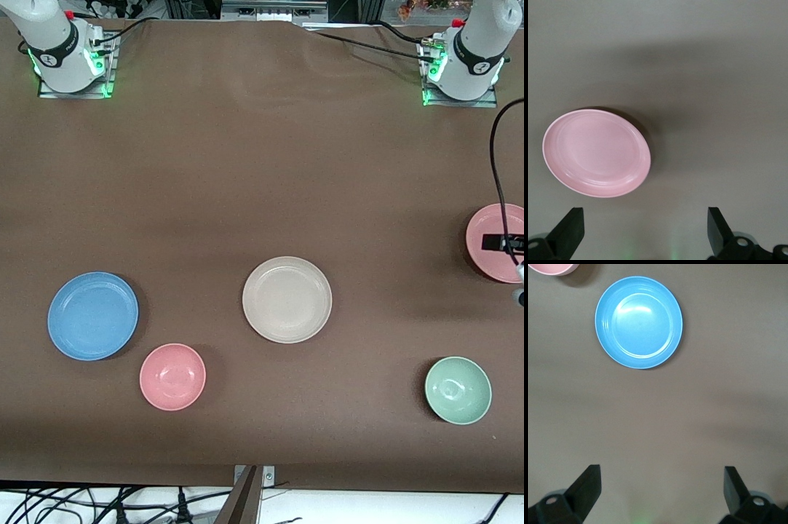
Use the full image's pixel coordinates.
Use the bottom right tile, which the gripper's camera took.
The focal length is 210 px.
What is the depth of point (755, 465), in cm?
57.2
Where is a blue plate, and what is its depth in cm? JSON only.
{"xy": [638, 322], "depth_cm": 48.7}
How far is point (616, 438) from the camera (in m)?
0.571
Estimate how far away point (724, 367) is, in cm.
50.9
